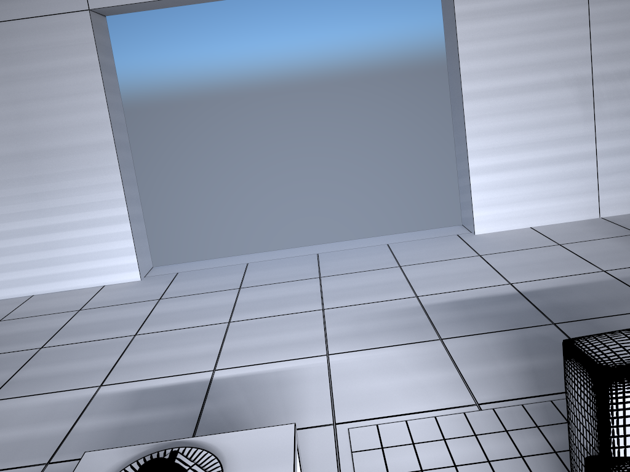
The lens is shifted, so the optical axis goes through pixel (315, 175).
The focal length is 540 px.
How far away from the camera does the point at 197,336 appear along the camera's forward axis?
3306 millimetres

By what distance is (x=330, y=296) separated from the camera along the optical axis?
365 cm

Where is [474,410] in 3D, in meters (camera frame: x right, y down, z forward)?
(0.65, 0.97, 2.23)

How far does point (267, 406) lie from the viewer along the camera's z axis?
246 cm

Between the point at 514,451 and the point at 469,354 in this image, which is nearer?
the point at 514,451

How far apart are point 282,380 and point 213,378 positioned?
37 centimetres

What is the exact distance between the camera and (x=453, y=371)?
2539 mm

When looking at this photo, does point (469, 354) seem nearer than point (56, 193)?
Yes

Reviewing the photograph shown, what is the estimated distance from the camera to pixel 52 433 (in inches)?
97.5

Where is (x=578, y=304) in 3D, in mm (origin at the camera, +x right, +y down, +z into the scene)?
(1482, 724, 3047)

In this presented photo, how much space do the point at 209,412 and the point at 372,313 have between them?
47.2 inches

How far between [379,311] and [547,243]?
1.64m

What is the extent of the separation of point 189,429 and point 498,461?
1.28 m

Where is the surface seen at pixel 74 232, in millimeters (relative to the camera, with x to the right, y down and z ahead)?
(-1988, 471, 4487)

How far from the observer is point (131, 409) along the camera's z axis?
259cm

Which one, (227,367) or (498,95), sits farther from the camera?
(498,95)

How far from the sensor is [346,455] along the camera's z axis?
206 cm

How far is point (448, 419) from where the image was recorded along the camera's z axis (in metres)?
2.19

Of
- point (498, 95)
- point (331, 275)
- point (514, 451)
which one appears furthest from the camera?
point (498, 95)

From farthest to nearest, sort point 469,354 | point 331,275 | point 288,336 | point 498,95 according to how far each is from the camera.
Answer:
point 498,95 → point 331,275 → point 288,336 → point 469,354

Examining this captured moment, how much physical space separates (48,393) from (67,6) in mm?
2859

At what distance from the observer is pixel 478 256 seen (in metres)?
4.04

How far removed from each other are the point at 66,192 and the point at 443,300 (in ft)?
10.2
